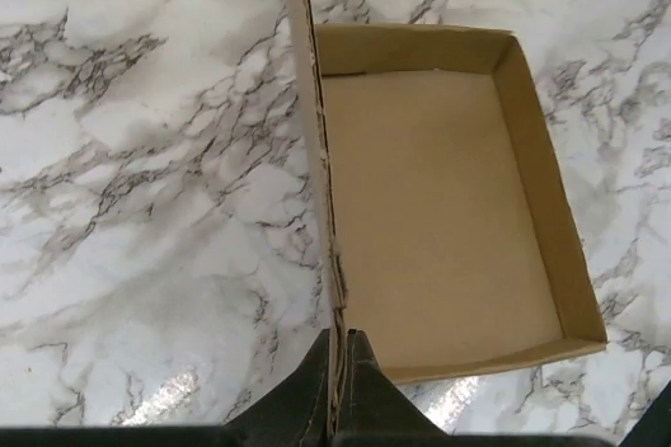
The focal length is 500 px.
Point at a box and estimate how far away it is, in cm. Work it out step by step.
Location: (454, 253)
Endpoints: (429, 25), (471, 374)
Size in pixels = √((471 - 429)² + (374 - 25)²) = 352 px
Physical size ≈ 20.0 cm
Distance from the camera = focal length · physical size / size in pixels = 500 · 20.0 / 352 = 28.4 cm
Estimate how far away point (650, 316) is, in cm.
33.8
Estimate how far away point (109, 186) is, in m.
0.277
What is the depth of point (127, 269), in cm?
26.7
